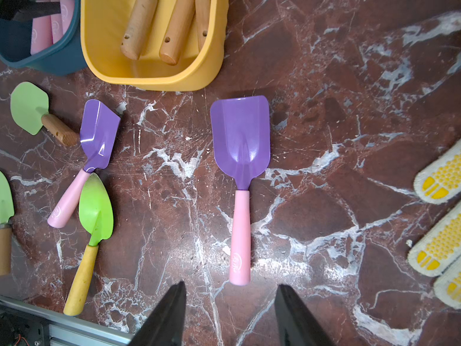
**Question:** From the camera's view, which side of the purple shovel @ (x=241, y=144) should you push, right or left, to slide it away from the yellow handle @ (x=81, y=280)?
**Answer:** left

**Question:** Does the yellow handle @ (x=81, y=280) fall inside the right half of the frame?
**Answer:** no

